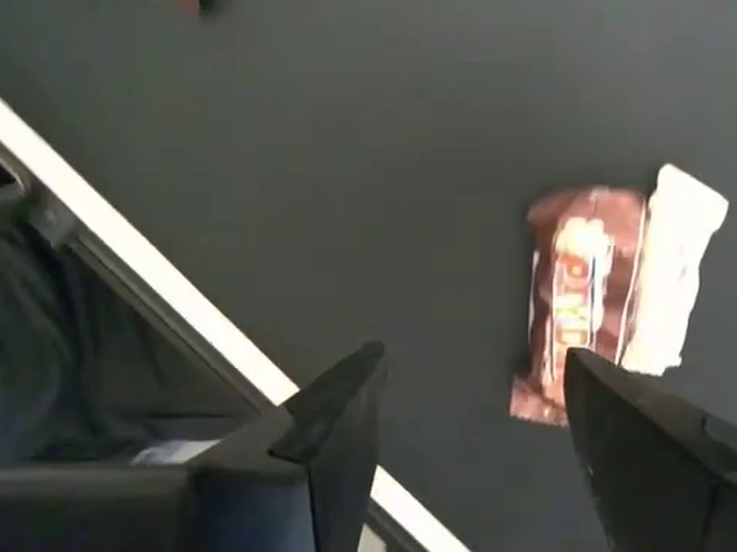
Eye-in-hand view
Operator: For a narrow frame that holds only half the photo, left or right, which half should go in so the pink-red bar at (x=570, y=301) is excluded?
A) left B) right
Robot: A) left
Operator: In the camera view, is neither 'the gripper is left of the white bar at (x=670, y=269)' nor 'the white bar at (x=670, y=269) is right of the gripper' false?
A) no B) yes
Robot: B) yes
